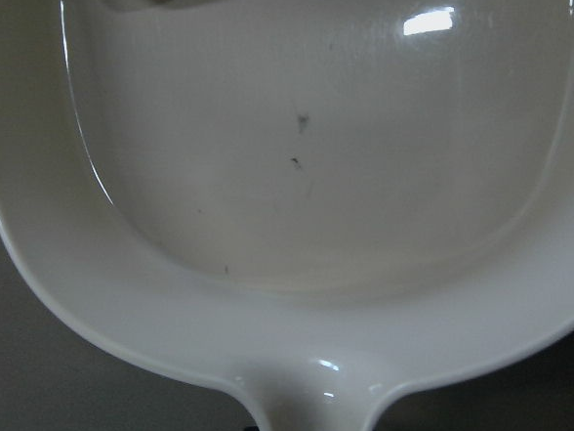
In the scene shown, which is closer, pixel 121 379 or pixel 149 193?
pixel 149 193

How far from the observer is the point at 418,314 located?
0.529 feet

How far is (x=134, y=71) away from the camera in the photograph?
0.185 meters

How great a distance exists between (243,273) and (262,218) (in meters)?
0.024

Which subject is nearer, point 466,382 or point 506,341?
point 506,341

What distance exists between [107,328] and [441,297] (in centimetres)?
11.6

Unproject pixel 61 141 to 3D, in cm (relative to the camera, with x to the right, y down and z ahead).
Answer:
(-9.0, -3.0, 17.9)

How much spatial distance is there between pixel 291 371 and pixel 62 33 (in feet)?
0.522

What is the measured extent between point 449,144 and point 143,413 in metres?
0.181

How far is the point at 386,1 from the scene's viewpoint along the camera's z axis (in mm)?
184

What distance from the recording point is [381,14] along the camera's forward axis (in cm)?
18.5

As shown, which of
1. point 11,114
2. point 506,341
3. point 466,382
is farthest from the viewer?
point 466,382

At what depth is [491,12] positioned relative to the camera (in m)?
0.181

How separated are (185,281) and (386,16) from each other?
134 mm

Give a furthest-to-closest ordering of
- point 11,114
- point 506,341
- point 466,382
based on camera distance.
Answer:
point 466,382 > point 11,114 > point 506,341

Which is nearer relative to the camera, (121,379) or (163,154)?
(163,154)

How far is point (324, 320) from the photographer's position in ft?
0.528

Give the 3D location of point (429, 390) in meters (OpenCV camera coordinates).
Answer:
(0.059, 0.073, 0.191)

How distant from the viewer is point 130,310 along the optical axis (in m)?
0.154

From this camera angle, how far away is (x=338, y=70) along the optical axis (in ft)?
0.615

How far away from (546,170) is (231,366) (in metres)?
0.145

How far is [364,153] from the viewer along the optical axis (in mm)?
189

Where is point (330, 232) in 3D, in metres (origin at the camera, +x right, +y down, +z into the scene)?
(0.018, 0.007, 0.192)
